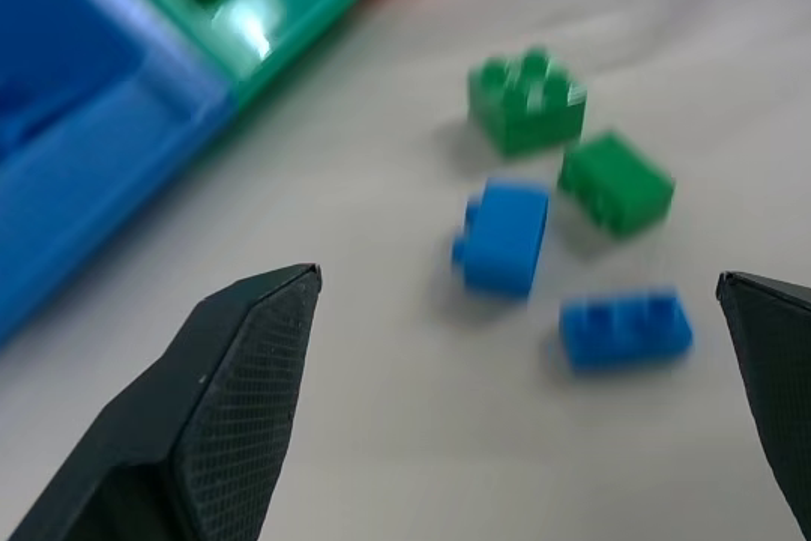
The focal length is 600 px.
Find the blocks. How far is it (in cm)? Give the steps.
Position in the image: (502, 236)
Opposite edges: (463, 228), (542, 247)
Span in the image = √((542 - 463)² + (247 - 228)²) = 81 px
True span ≈ 2.4 cm
Depth = focal length · true span / span in the image = 600 · 2.4 / 81 = 17.8 cm
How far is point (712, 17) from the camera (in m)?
0.258
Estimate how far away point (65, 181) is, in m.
0.155
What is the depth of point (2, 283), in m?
0.140
